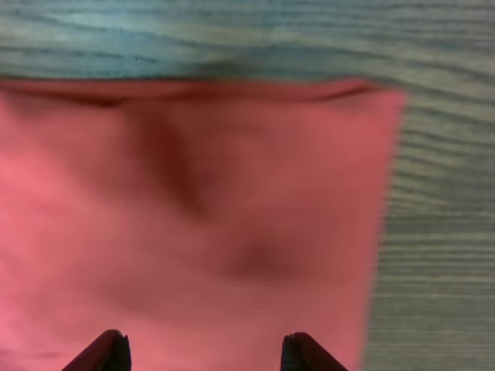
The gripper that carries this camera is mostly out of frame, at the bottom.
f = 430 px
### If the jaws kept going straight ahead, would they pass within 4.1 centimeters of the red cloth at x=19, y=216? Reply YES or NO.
NO.

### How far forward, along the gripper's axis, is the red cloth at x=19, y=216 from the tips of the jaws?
Roughly 0.099 meters.

